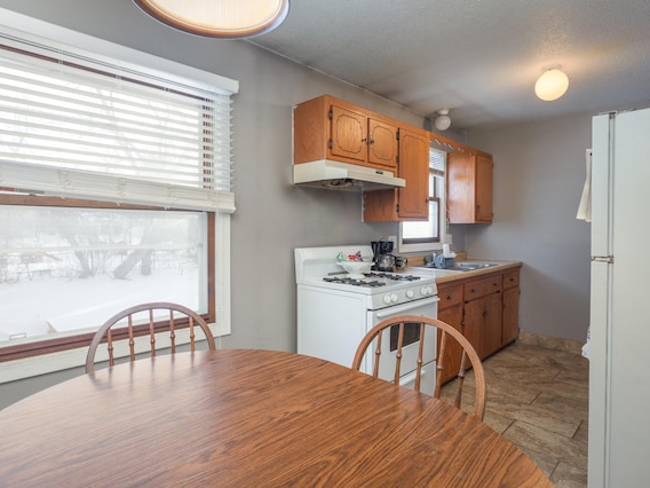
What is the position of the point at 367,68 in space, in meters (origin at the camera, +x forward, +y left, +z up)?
(2.69, -0.31, 1.28)

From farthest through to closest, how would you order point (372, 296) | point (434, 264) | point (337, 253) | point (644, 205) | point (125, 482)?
point (434, 264)
point (337, 253)
point (372, 296)
point (644, 205)
point (125, 482)

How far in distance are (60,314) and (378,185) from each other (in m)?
2.05

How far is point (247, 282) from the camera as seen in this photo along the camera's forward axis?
229 cm

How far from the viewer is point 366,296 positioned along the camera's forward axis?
83.6 inches

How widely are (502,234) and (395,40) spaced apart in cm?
287

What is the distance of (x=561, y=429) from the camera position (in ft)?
7.74

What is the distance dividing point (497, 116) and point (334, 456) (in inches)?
159

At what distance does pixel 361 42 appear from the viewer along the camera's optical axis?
2.31m

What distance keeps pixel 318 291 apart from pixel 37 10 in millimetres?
1935

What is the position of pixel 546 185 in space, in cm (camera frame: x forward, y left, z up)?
(402, -239, 64)

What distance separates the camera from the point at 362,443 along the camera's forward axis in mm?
783

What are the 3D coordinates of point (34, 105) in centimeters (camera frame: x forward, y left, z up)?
(151, 121, 58)

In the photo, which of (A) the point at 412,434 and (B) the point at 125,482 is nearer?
(B) the point at 125,482

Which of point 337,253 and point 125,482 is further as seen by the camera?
point 337,253

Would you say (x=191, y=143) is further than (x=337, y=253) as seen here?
No

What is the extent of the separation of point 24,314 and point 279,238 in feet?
4.57

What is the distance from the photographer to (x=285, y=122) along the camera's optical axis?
8.21ft

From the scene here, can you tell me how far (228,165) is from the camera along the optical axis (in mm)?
2169

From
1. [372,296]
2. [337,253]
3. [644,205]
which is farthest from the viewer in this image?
[337,253]

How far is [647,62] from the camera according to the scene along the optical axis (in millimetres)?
2645

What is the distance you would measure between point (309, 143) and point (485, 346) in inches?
99.3

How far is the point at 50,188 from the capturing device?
1.52 meters
